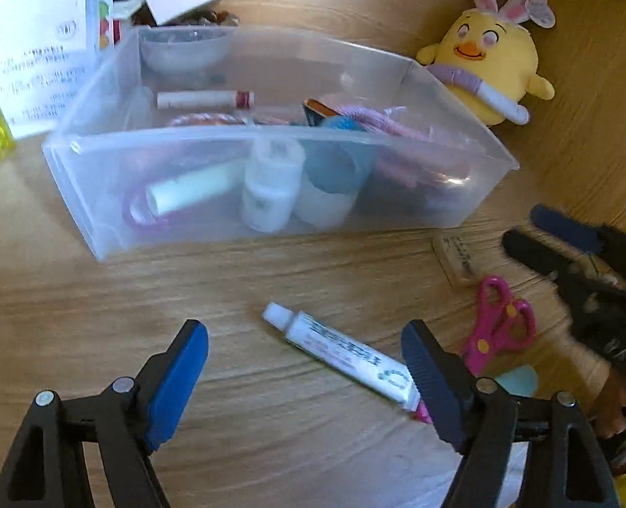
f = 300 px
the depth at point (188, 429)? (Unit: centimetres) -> 10.4 centimetres
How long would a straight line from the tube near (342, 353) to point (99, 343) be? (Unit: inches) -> 4.5 inches
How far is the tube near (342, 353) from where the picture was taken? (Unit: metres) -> 0.130 metres
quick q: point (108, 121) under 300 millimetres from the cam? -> Yes
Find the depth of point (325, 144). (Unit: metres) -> 0.119 metres
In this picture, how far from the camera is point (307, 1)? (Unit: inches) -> 10.8 inches
